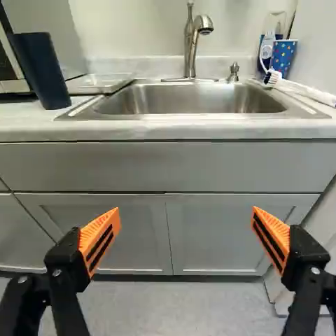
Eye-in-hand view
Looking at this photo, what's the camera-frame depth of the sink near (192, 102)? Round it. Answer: Depth: 30 in.
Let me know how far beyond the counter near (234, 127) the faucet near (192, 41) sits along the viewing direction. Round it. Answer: 12 in more distance.
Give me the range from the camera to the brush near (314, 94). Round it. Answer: 17 in from the camera.
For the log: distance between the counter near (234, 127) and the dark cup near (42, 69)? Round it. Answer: My estimate is 19 in.
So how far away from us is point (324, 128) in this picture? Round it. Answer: Around 13 in.
